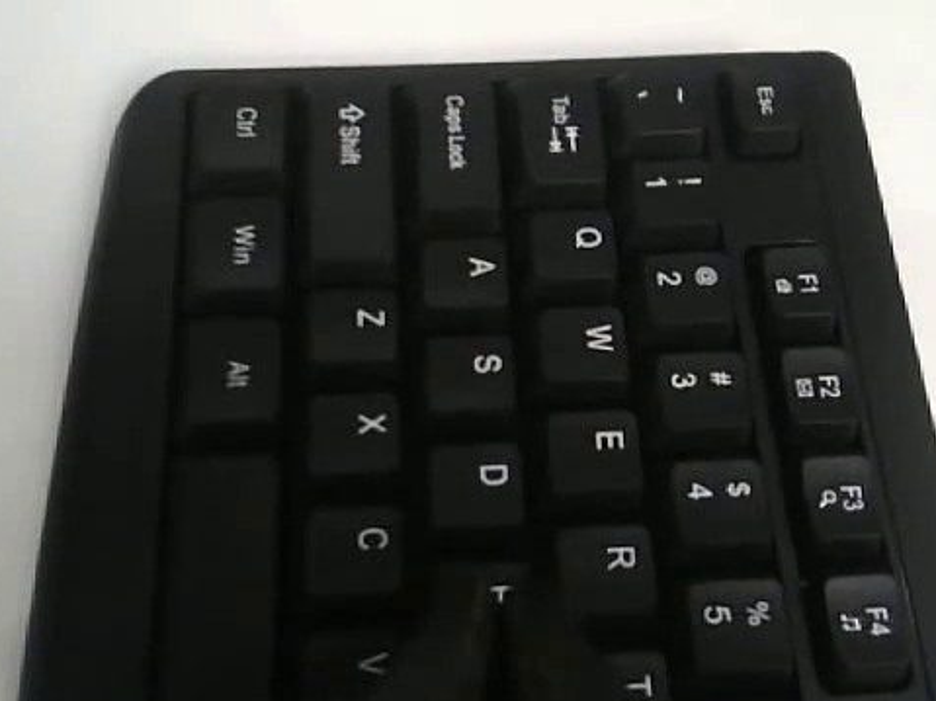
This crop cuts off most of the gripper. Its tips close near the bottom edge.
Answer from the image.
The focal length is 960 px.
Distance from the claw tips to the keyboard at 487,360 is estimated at 5.9 cm.
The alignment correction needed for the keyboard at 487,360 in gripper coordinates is 0.1 cm to the left and 2.9 cm up.
